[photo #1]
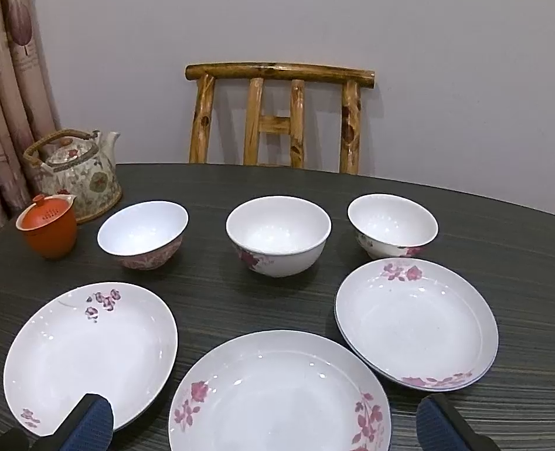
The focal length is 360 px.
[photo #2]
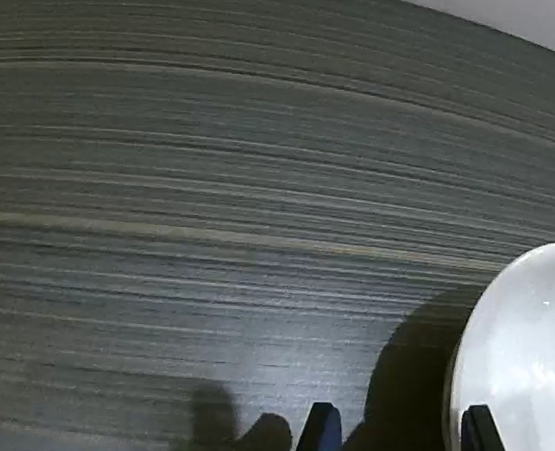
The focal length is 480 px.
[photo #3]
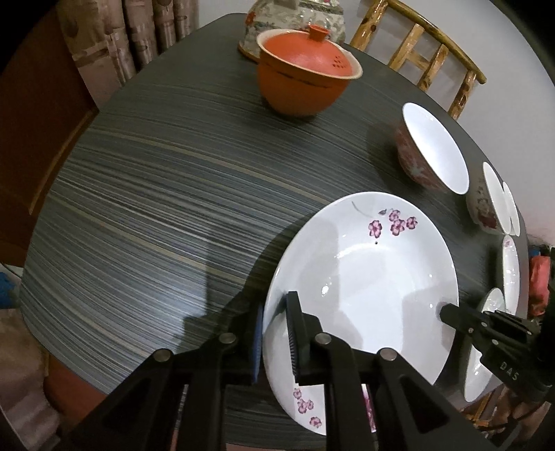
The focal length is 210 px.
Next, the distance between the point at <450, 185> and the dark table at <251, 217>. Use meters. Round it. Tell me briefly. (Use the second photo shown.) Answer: That's roughly 0.09 metres.
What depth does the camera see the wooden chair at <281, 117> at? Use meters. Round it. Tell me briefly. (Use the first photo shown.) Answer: 0.76 metres.
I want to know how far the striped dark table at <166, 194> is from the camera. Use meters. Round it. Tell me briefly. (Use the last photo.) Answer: Looks like 0.14 metres.
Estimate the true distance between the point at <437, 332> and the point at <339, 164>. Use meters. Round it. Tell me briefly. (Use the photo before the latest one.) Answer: roughly 0.08 metres
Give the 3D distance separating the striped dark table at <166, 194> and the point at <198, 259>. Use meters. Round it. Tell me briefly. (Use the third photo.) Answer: Estimated: 0.06 metres.
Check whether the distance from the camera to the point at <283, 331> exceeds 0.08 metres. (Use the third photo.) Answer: yes
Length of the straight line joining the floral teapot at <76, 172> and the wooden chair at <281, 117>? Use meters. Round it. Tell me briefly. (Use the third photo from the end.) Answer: roughly 0.44 metres
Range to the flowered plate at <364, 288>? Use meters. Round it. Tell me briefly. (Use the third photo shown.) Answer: The depth is 0.15 metres.
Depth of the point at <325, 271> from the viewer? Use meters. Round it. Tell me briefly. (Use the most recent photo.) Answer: 0.15 metres, roughly.
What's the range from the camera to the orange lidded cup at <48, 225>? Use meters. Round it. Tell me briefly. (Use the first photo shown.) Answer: I'd say 0.41 metres.
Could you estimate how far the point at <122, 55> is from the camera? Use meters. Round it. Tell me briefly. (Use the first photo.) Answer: About 0.80 metres from the camera.
